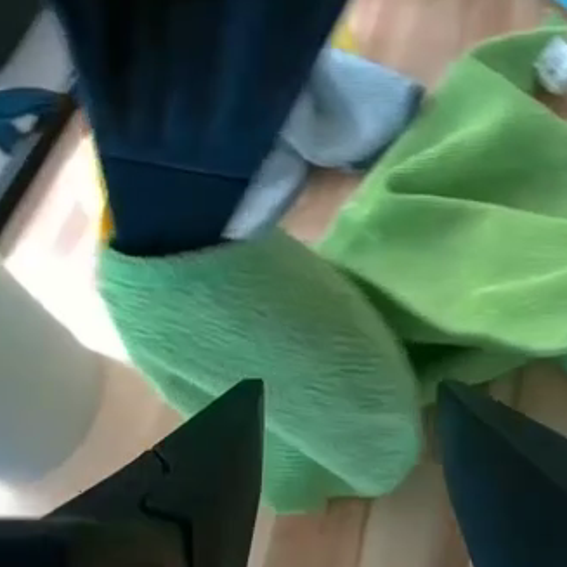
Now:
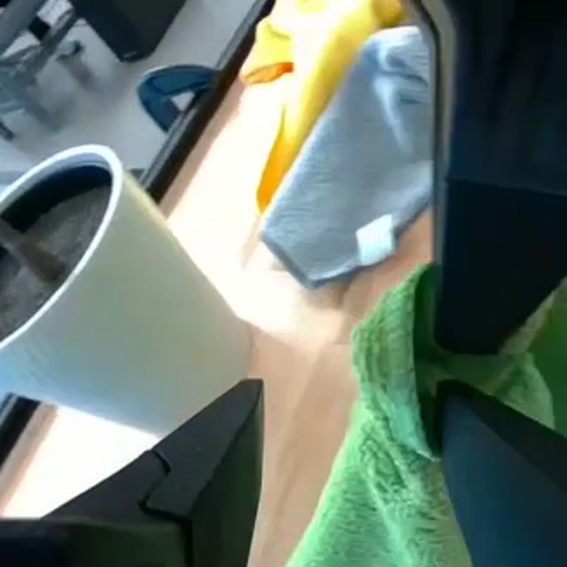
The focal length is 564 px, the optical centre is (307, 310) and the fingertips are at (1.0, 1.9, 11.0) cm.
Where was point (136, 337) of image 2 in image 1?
out of view
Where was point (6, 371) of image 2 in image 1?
out of view
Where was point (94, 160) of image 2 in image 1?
out of view
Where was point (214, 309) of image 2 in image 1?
[57, 344]
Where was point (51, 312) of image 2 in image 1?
out of view
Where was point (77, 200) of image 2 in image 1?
out of view
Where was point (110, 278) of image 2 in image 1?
out of view
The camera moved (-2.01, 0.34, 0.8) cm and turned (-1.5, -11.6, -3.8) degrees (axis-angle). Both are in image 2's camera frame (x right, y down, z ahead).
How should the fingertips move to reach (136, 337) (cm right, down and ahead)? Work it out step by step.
Same point in image 1: out of view, so can't triangulate
Depth ≈ 26.9 cm
Right of the camera = (x − centre x) × depth ÷ focal length = (136 − 307) × 26.9 ÷ 564 = -8.2 cm
Down from the camera = (y − centre y) × depth ÷ focal length = (337 − 310) × 26.9 ÷ 564 = 1.3 cm
From the fingertips = (right, down, depth) − fingertips = (-8.2, 1.3, 26.9) − (1.0, 1.9, 11.0) = (-9.2, -0.6, 15.9) cm
Between the fingers? no
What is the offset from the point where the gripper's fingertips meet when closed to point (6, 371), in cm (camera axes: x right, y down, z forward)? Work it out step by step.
Same point in image 1: out of view, so can't triangulate
Depth ≈ 24.6 cm
Right of the camera ≈ -13.3 cm
Down from the camera ≈ 2.7 cm
From the fingertips = (right, down, depth) − fingertips = (-13.3, 2.7, 24.6) − (1.0, 1.9, 11.0) = (-14.3, 0.8, 13.6) cm
Between the fingers? no
